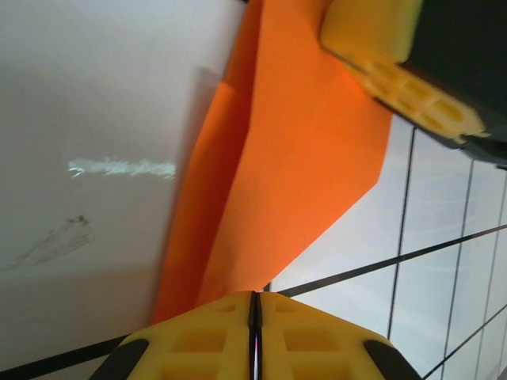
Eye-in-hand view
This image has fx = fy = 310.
(1) As viewed from the wrist camera, by how much is the paper @ [293, 159] above or below the gripper's line?
[A] 0.032 meters down
[B] 0.032 meters up
Solution: B
(2) How far in front of the tool tip does the paper @ [293, 159] sit along the approach axis, ignoring sideways offset?
[A] 0.020 meters
[B] 0.039 meters
Solution: B
(3) The paper @ [293, 159]: left or right of the hand?
[A] right
[B] left
Solution: A
